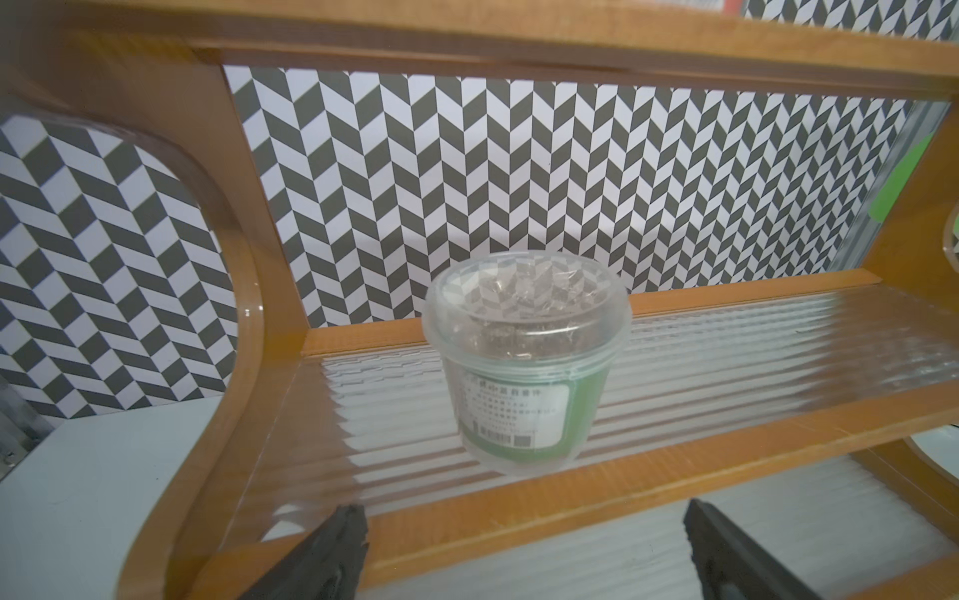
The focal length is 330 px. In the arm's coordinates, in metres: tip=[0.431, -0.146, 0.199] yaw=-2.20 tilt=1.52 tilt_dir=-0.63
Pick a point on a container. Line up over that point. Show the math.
Container: pixel (524, 373)
Where the gripper would land: (509, 557)
Offset right in the image ≈ 0.005 m
Offset up in the image ≈ 0.024 m
Image right, in the arm's axes = (cos(yaw), sin(yaw)) = (cos(-2.20), sin(-2.20)) = (-0.589, -0.808)
Image up, in the arm's axes = (-sin(yaw), cos(yaw)) = (0.808, -0.589)
Move = offset right × image right + offset up × image up = 0.005 × (-0.589, -0.808) + 0.024 × (0.808, -0.589) = (0.016, -0.018) m
New position = tip + move = (0.431, -0.146) + (0.016, -0.018) = (0.447, -0.164) m
Length of the move = √(0.016² + (-0.018)²) = 0.024 m
Lined up already (within 0.02 m)? 0.024 ≥ 0.02, so no
